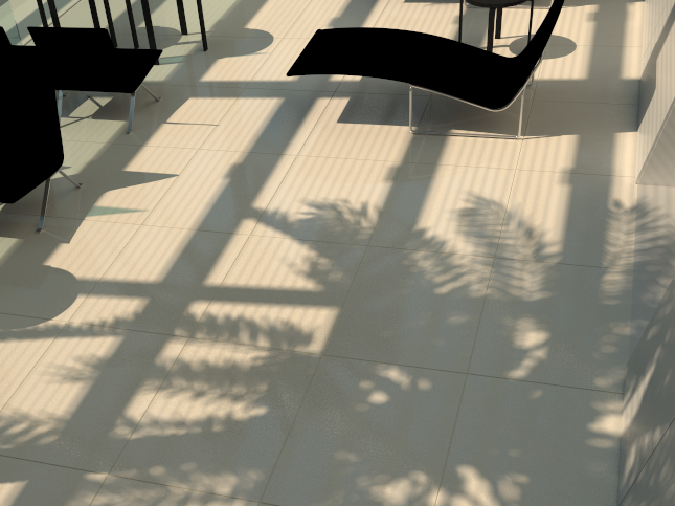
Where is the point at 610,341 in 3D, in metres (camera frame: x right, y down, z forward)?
(1.51, 0.50, 5.16)

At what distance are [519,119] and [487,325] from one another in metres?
2.29

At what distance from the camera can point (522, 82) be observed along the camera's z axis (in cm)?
693

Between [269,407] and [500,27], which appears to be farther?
[500,27]

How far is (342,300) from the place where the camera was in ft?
18.4

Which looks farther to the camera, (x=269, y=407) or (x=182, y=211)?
(x=182, y=211)

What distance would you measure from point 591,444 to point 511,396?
1.64 feet

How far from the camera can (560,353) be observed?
5095 millimetres

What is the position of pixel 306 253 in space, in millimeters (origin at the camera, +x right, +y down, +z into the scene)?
(-208, 5, 6062)

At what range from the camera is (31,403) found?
16.2 feet

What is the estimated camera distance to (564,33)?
28.9 ft

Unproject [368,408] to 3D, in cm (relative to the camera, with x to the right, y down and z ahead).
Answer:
(17, 82, 480)

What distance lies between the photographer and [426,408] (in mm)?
4780

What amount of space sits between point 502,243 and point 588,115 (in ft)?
6.30

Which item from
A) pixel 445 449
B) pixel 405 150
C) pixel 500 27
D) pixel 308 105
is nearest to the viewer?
pixel 445 449

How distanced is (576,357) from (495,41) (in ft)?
14.6

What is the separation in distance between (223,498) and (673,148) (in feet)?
12.7

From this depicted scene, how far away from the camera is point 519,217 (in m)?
6.28

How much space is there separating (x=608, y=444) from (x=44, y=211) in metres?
4.17

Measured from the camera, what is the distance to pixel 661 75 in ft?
22.7

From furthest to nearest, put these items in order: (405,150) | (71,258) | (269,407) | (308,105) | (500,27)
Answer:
1. (500,27)
2. (308,105)
3. (405,150)
4. (71,258)
5. (269,407)

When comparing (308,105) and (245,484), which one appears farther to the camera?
(308,105)

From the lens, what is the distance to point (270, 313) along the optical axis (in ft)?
18.2
